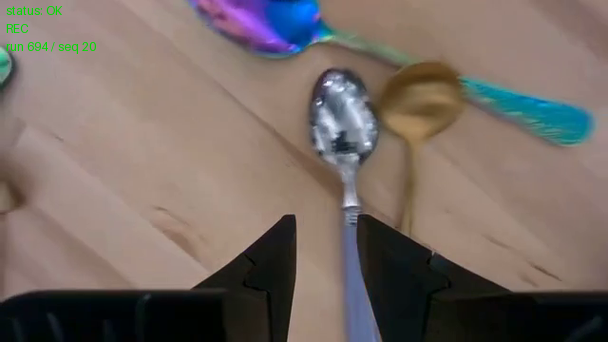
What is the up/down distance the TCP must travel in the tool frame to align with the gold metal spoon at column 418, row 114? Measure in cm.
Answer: up by 3
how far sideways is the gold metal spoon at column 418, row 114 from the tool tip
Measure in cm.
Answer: right by 5
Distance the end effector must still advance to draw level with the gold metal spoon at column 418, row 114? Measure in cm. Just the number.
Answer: 6
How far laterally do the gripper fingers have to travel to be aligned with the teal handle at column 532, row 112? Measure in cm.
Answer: right by 10
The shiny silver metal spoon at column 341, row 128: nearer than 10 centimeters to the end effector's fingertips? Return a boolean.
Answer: true
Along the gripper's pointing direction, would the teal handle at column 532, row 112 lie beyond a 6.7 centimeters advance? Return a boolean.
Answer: false
